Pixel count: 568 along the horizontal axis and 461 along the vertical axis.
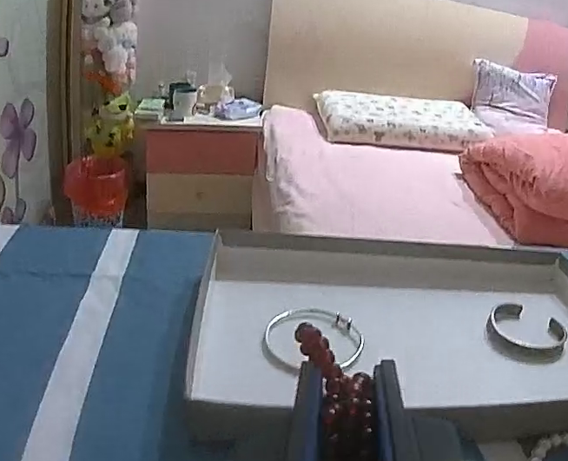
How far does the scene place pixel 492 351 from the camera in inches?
14.53

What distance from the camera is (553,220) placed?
124.6cm

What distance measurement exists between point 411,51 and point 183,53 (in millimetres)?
983

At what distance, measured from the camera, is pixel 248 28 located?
7.129 feet

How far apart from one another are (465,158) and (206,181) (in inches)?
38.68

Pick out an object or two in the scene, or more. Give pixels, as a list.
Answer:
- dark red bead bracelet (346,446)

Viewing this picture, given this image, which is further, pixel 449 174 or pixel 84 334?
pixel 449 174

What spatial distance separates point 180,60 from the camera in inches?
86.55

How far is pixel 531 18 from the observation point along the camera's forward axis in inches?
86.93

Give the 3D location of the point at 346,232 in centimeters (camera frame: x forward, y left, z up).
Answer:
(126.0, -14.7, -0.4)

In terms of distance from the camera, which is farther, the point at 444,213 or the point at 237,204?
the point at 237,204

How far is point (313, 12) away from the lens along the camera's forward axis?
6.914 feet

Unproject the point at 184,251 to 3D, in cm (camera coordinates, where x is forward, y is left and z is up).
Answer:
(48.2, 9.1, -1.8)

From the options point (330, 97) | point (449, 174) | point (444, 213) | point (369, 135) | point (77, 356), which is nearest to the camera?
point (77, 356)

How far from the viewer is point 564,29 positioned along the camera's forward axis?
2190mm

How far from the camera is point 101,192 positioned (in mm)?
1931

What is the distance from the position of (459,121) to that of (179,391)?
190.7 centimetres

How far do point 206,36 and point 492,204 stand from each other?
1.395 meters
